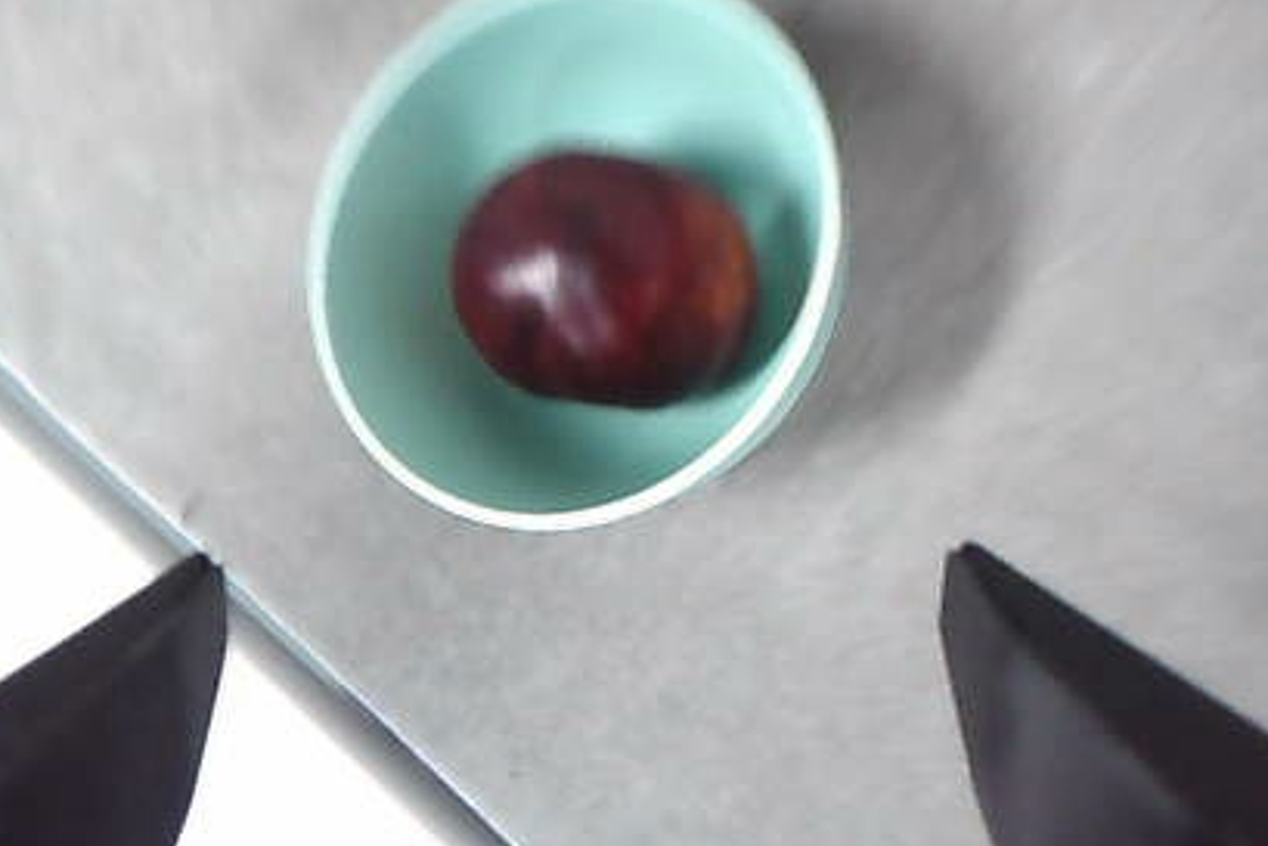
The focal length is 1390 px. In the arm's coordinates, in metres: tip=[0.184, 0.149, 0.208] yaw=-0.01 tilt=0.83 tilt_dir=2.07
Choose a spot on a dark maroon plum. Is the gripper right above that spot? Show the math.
Dark maroon plum: at (602, 264)
Spot straight below the gripper: (1010, 683)
Gap right in the picture ~ -0.059 m
Gap up in the picture ~ 0.075 m
Picture right, in the arm's axes = (cos(yaw), sin(yaw)) = (cos(-0.01), sin(-0.01)) = (1.000, -0.010)
Picture up, in the arm's axes = (-sin(yaw), cos(yaw)) = (0.010, 1.000)
Move = gap right * picture right + gap up * picture up = -0.059 * (1.000, -0.010) + 0.075 * (0.010, 1.000) = (-0.058, 0.076) m
Target = tip + move = (0.184, 0.149) + (-0.058, 0.076) = (0.126, 0.225) m
Distance to move = sqrt((-0.058)**2 + 0.076**2) = 0.096 m
Lined up (within 0.02 m)? 0.096 >= 0.02, so no
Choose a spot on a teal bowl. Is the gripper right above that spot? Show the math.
Teal bowl: at (615, 54)
Spot straight below the gripper: (1010, 683)
Gap right in the picture ~ -0.069 m
Gap up in the picture ~ 0.136 m
Picture right, in the arm's axes = (cos(yaw), sin(yaw)) = (cos(-0.01), sin(-0.01)) = (1.000, -0.010)
Picture up, in the arm's axes = (-sin(yaw), cos(yaw)) = (0.010, 1.000)
Move = gap right * picture right + gap up * picture up = -0.069 * (1.000, -0.010) + 0.136 * (0.010, 1.000) = (-0.068, 0.137) m
Target = tip + move = (0.184, 0.149) + (-0.068, 0.137) = (0.116, 0.286) m
Distance to move = sqrt((-0.068)**2 + 0.137**2) = 0.153 m
Lined up (within 0.02 m)? 0.153 >= 0.02, so no
